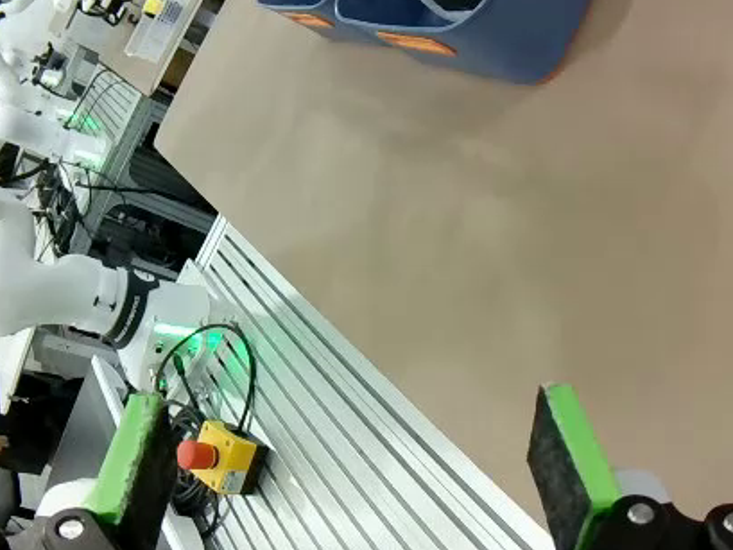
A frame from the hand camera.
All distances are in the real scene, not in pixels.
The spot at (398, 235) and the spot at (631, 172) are 20 cm apart.
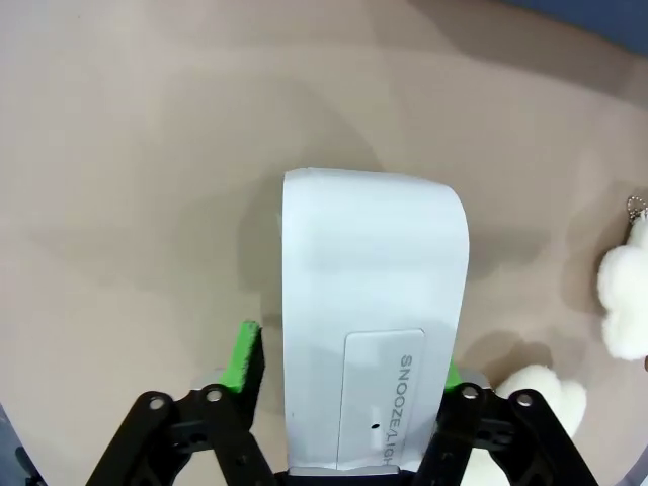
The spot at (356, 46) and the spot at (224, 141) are 7 cm apart.
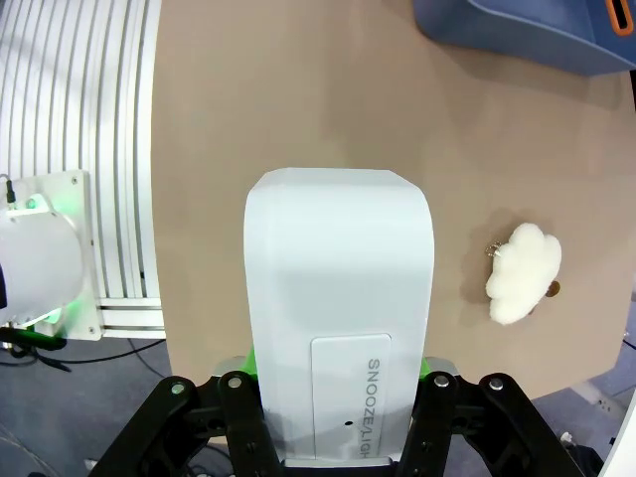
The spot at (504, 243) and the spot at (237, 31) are 33 cm apart.
